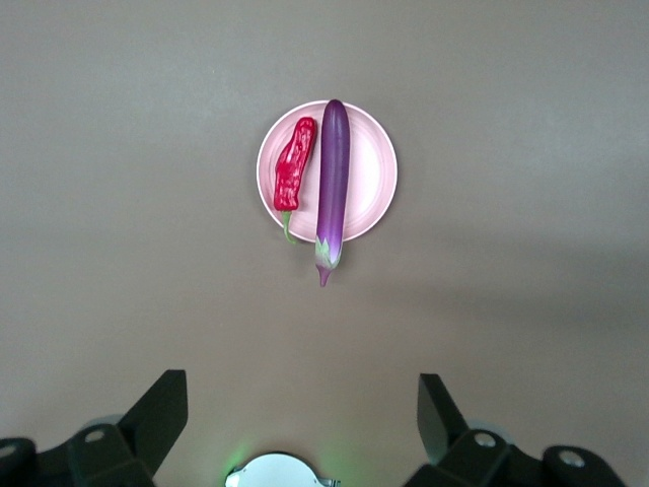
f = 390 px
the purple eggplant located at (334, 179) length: 241 mm
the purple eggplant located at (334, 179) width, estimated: 36 mm
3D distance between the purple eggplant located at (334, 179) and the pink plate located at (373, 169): 68 mm
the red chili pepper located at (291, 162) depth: 544 mm
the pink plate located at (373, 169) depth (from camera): 563 mm
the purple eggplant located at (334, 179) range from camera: 530 mm
